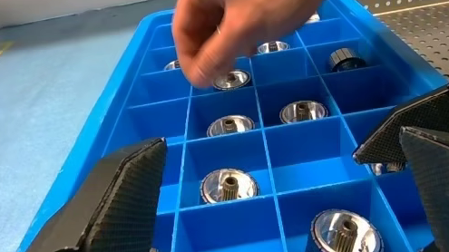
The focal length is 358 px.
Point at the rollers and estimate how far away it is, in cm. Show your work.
Location: (342, 234)
Edges: (307, 245), (383, 245)
Size in the image = 383 − 307 = 76 px
Real size ≈ 3.5 cm
Depth = focal length × real size / size in the image = 358 × 3.5 / 76 = 16.5 cm
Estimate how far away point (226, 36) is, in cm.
20.9
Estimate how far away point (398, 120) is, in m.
0.167
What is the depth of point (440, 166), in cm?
8.3
